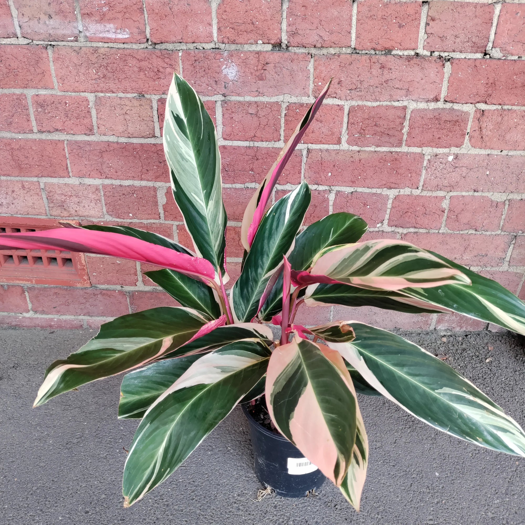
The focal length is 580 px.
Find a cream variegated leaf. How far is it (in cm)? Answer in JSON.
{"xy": [195, 171], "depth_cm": 82.7}
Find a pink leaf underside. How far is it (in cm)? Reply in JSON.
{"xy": [274, 176], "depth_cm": 80.0}
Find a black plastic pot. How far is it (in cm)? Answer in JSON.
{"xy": [281, 462], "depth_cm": 88.2}
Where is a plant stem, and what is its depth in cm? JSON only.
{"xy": [225, 302], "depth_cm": 84.5}
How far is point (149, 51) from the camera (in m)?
1.011
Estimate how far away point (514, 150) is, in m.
1.068
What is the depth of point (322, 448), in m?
0.612
